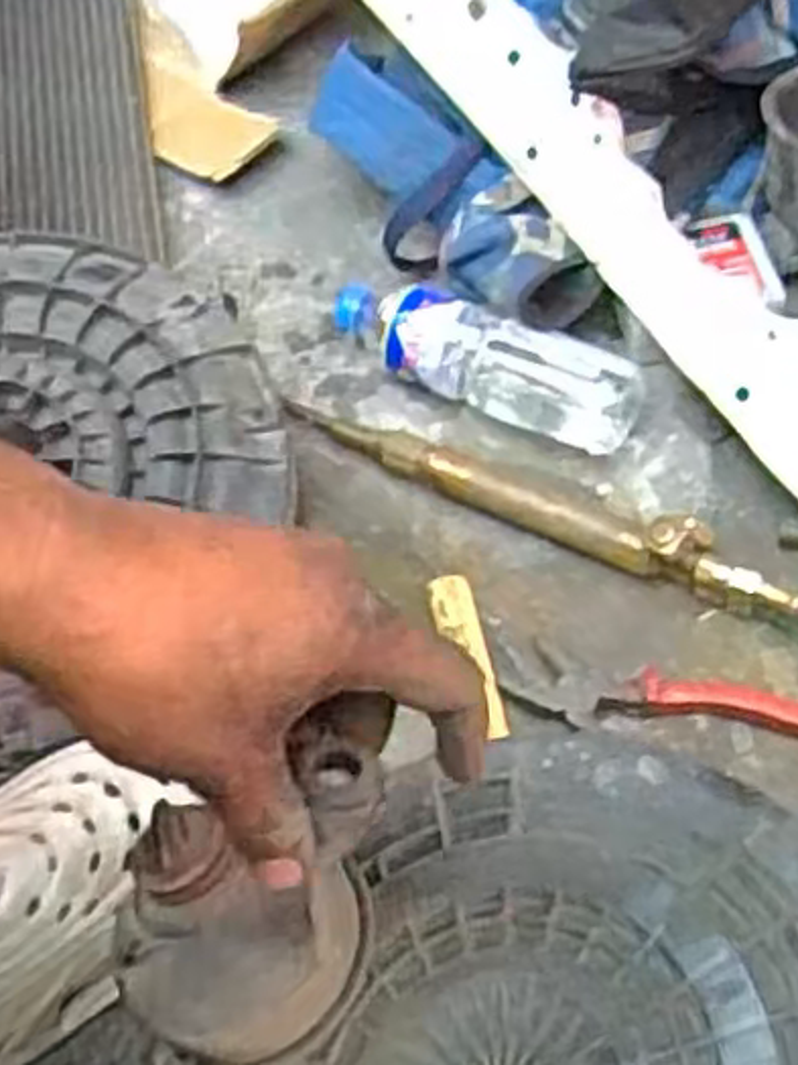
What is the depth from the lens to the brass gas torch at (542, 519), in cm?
78.1
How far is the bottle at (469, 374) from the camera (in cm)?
84.4
